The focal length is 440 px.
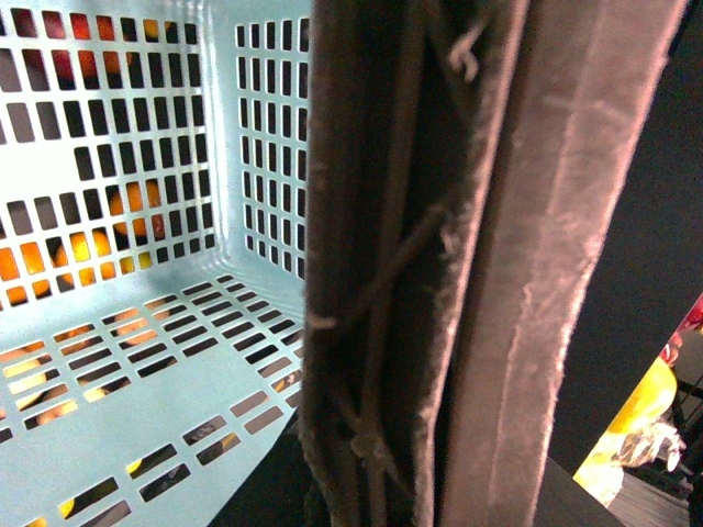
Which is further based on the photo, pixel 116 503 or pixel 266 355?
pixel 266 355

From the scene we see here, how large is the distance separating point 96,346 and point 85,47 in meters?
0.183

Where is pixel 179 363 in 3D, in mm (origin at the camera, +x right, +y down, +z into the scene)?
(-107, 59, 272)

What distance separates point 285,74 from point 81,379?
22.6 centimetres

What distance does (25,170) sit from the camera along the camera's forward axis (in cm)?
25.6

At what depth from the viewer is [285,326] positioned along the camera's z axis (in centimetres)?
30.5

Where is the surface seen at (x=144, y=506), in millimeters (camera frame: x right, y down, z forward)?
(-92, 106, 194)

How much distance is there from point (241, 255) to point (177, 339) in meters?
0.095

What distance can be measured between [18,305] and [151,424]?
0.131 meters

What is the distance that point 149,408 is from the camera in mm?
241

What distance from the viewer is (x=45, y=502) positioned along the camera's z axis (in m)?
0.196

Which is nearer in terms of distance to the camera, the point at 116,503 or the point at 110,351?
the point at 116,503

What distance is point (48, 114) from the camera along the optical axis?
0.254 metres

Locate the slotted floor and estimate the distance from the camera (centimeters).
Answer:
[133,363], 27.0 centimeters

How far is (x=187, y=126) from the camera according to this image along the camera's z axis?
0.311 meters

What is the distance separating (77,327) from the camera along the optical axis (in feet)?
0.985

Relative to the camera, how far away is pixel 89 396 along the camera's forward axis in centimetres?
24.6
